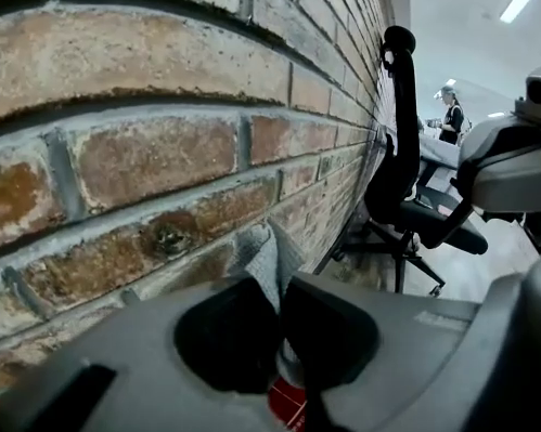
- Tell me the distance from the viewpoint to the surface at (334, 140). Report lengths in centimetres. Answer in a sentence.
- Relative to the camera, the surface at (334, 140) sits at a depth of 29.4 centimetres.
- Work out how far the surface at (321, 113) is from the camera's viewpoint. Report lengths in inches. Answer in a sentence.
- From the lens, the surface at (321, 113) is about 8.2 inches away.
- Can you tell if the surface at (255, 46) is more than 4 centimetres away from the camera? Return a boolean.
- true
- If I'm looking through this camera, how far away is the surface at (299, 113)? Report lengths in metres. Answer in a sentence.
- The distance between the lens and the surface at (299, 113) is 0.169 metres.
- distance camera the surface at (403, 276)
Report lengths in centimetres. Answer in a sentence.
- The distance between the lens and the surface at (403, 276) is 64.8 centimetres.
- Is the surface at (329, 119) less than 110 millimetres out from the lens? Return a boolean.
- false
